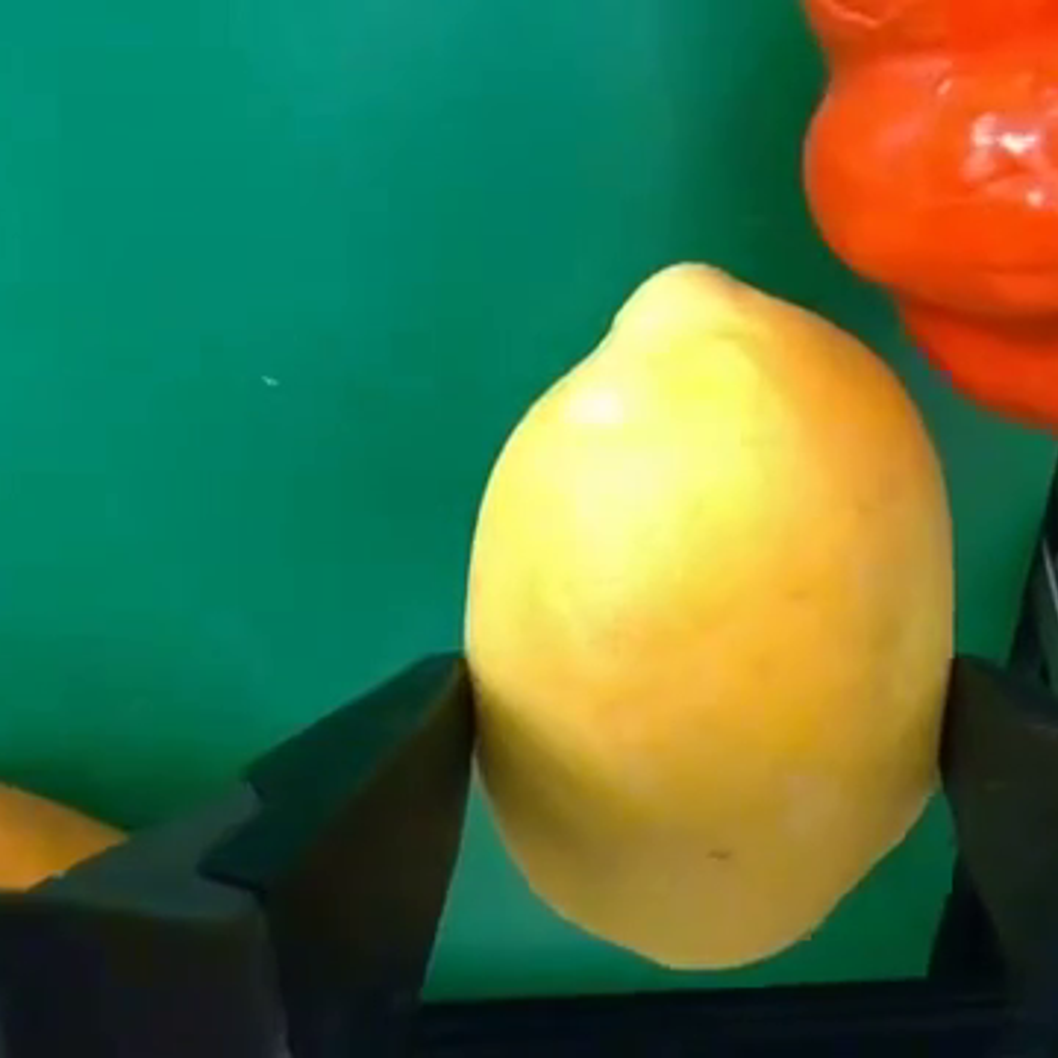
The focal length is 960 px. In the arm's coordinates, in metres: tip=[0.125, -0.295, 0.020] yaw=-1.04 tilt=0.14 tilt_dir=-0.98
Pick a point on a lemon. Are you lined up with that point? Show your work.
Lemon: at (709, 612)
Where the gripper would land: (717, 705)
Offset right in the picture ≈ -0.005 m
Offset up in the picture ≈ 0.019 m
Picture right, in the arm's axes = (cos(yaw), sin(yaw)) = (cos(-1.04), sin(-1.04)) = (0.506, -0.862)
Picture up, in the arm's axes = (-sin(yaw), cos(yaw)) = (0.862, 0.506)
Move = offset right × picture right + offset up × picture up = -0.005 × (0.506, -0.862) + 0.019 × (0.862, 0.506) = (0.014, 0.014) m
New position = tip + move = (0.125, -0.295) + (0.014, 0.014) = (0.139, -0.281) m
Length of the move = √(0.014² + 0.014²) = 0.01980 m
Lined up (within 0.02 m)? 0.01980 < 0.02, so yes
